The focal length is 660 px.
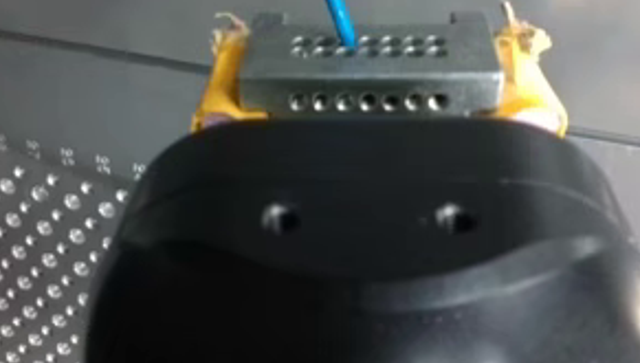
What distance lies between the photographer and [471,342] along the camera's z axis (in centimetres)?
6.8

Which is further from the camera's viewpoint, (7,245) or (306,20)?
(7,245)

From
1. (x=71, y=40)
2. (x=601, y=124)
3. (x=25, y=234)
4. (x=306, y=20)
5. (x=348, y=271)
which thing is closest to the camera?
(x=348, y=271)

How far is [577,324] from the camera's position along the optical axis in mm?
73

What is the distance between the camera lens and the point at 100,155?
12.58 inches

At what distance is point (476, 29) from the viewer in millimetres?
121

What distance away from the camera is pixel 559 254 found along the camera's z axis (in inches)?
2.91

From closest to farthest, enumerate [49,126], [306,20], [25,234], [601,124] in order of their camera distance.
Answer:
[601,124] → [306,20] → [49,126] → [25,234]

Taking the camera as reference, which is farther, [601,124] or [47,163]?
[47,163]

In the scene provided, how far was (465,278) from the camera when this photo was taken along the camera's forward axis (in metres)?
0.070

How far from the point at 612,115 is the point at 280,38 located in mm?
153

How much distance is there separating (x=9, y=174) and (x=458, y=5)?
24.5 cm

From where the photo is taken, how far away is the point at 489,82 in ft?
0.369

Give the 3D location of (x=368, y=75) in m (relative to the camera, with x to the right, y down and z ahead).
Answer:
(0.008, -0.018, 0.114)

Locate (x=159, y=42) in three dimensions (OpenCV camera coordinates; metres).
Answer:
(-0.068, -0.059, 0.282)

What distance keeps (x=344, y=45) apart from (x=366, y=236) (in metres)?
0.056

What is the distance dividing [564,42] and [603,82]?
0.020 metres

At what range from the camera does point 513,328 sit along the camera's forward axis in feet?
0.229

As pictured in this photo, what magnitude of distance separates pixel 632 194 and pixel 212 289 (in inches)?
8.17

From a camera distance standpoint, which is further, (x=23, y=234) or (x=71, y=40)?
(x=23, y=234)

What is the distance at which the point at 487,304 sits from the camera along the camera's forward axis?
70 mm

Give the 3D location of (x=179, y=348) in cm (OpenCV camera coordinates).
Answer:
(-1.6, 1.9, 7.4)
